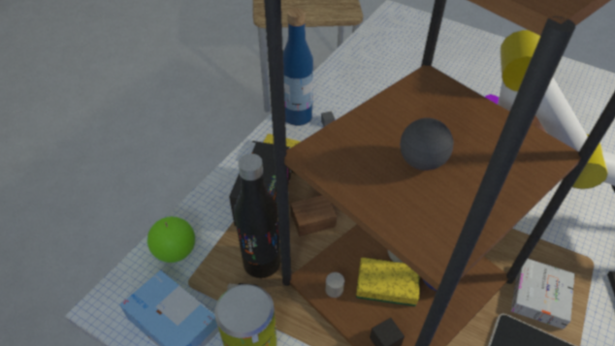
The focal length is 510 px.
Checking: how far is the cylinder near x=335, y=284 from my camera right now?
73.6 cm
depth of the point at x=489, y=202
35.2 cm
how far is the box near x=171, y=318 from the cylinder near x=335, y=284 in real life
23.4 cm
Where along the depth axis is the bottle near x=256, y=220, counting from the camera?
68.3 cm
what depth is the box near x=171, y=318 at
69.6 cm
How far into the scene is the point at x=44, y=310, counting from the camera?
168.0 cm
